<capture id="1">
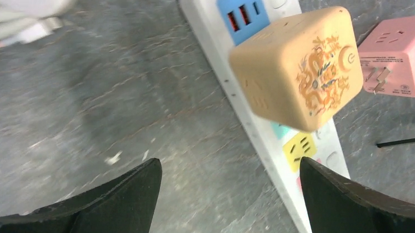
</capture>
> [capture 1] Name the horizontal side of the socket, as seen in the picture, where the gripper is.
left
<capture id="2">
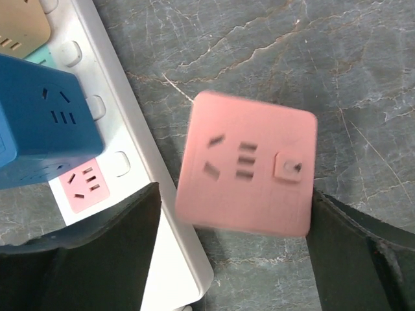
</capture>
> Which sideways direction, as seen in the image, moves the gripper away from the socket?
right
